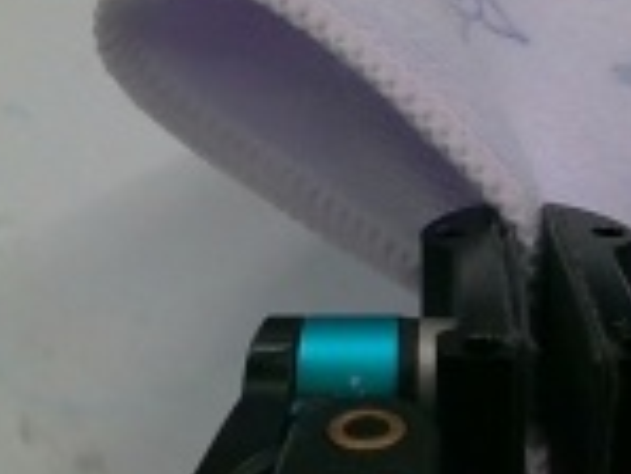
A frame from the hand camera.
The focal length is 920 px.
camera range to point <137, 327> (mm): 201
point <256, 463> observed depth (mm): 78
lens-to-point <213, 120> distance (mm): 169
point <374, 222> ↔ point <268, 116> distance (mm): 27
range to point <374, 222> (mm): 167
sensor-to-point <6, 40> distance (mm): 257
line length point <141, 374> to point <213, 120> (mm): 58
